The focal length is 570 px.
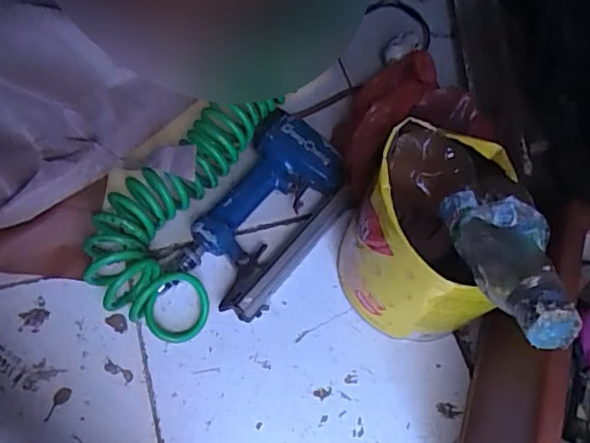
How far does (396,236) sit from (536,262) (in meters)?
0.110

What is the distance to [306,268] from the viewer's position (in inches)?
22.59

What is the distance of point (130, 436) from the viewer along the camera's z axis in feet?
1.629

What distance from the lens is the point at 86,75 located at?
1.897 ft

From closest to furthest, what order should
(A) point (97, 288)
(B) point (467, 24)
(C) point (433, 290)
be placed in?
(C) point (433, 290)
(A) point (97, 288)
(B) point (467, 24)

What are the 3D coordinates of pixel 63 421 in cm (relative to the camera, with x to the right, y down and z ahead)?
(-20.2, 17.5, 49.7)

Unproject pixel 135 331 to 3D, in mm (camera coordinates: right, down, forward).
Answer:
(-150, 104, 536)

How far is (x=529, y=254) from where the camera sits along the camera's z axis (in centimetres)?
37.5

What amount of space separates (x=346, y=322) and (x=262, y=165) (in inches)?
7.17

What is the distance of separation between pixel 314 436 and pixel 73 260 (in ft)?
0.944

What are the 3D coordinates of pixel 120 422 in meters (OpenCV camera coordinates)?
(-0.153, 0.177, 0.501)

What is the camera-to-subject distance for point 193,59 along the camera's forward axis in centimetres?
60.9

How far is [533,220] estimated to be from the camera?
1.308ft

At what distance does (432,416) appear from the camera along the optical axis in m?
0.528

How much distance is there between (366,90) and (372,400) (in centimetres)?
33.5

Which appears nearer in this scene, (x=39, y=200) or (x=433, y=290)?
(x=433, y=290)

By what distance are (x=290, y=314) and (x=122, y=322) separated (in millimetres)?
161

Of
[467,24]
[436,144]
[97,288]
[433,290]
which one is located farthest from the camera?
[467,24]

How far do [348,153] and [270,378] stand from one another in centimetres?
23.6

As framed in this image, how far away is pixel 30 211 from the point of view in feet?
1.806

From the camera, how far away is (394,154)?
48.8 cm

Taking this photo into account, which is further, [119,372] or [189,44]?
[189,44]

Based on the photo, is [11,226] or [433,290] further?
[11,226]
